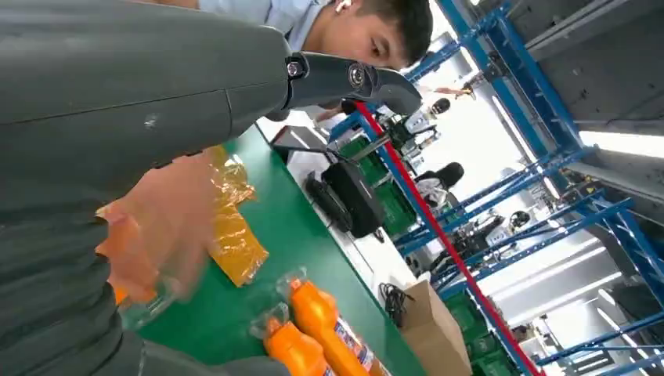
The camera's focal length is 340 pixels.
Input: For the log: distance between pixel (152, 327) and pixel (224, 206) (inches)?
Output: 9.5 in
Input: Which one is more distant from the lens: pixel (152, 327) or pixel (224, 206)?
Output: Pixel (224, 206)
